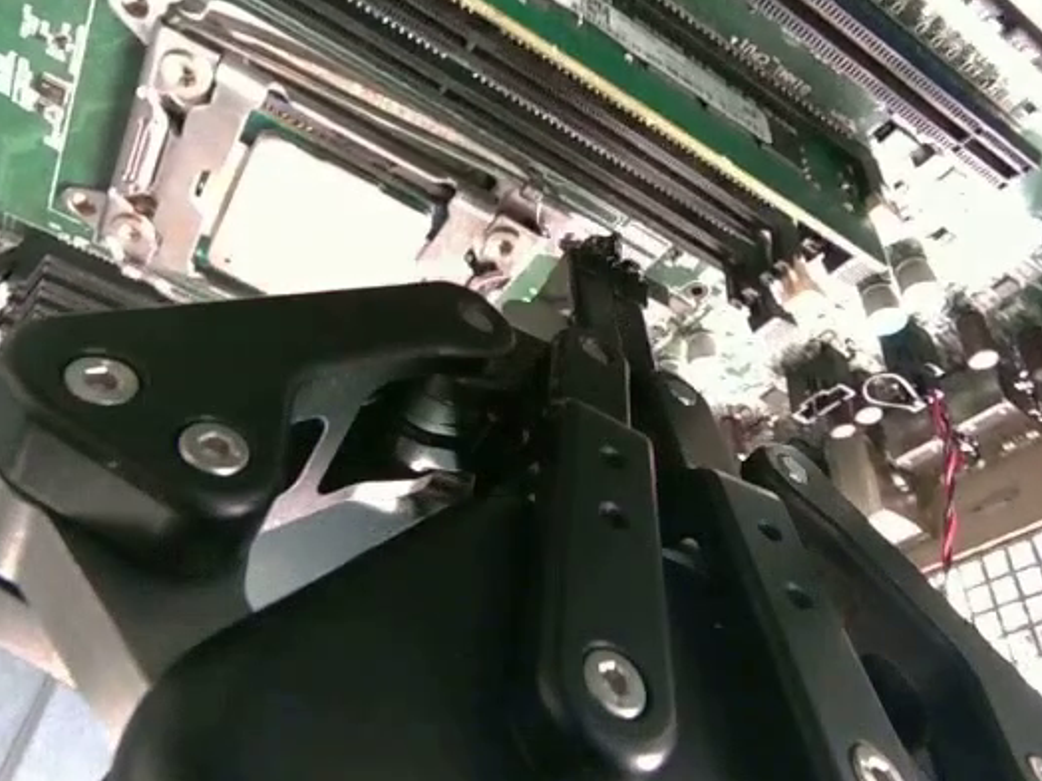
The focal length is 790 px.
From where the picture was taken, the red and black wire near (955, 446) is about 17.9cm away.
